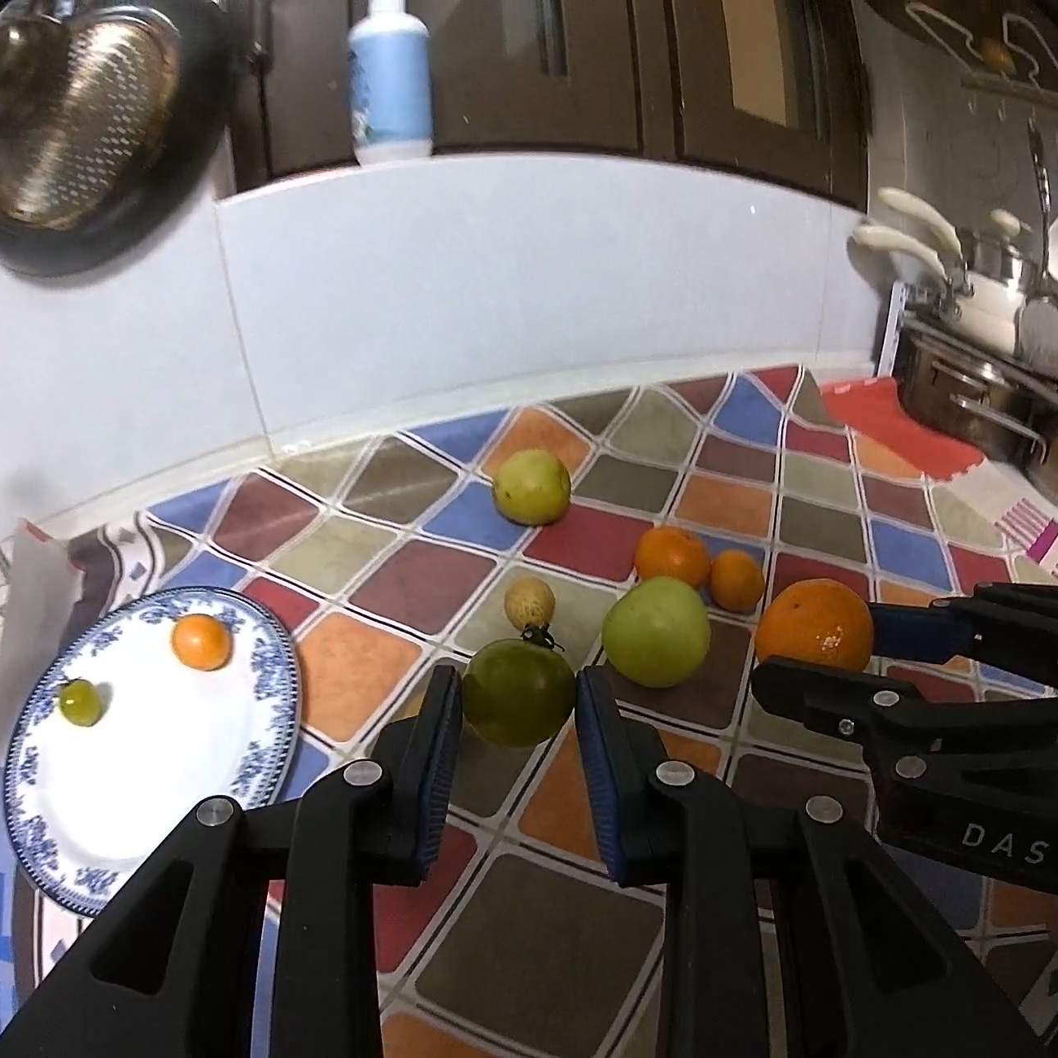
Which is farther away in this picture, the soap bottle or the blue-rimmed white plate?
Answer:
the soap bottle
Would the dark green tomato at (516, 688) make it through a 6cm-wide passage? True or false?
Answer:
true
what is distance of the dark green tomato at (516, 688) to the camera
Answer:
11.2cm
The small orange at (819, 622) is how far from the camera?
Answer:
13.2cm
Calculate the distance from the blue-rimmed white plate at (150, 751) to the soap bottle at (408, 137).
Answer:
41.2cm
